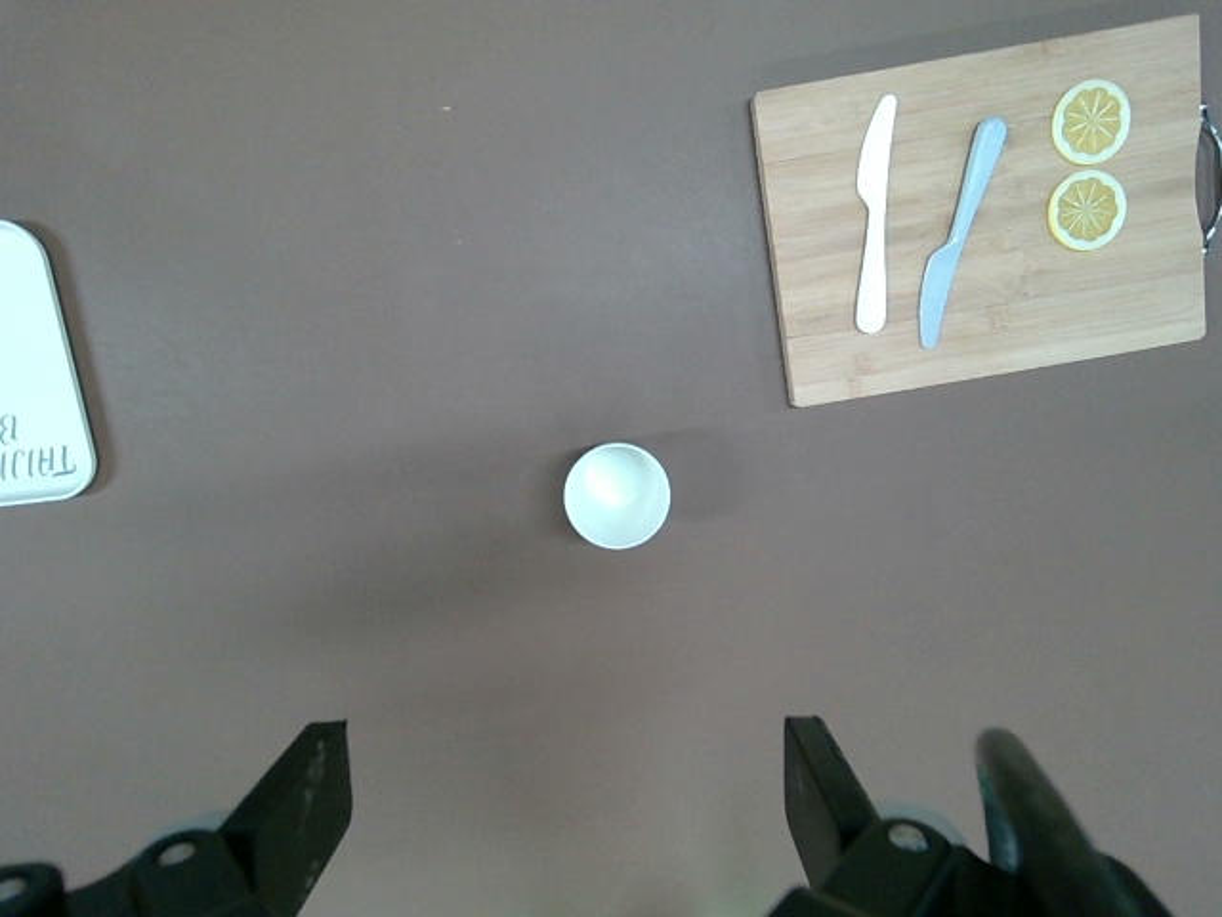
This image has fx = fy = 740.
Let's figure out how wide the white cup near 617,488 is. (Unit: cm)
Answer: Probably around 8.0 centimeters.
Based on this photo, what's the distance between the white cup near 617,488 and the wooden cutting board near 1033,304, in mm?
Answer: The distance is about 360 millimeters.
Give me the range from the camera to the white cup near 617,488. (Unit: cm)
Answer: 58.8 centimeters.
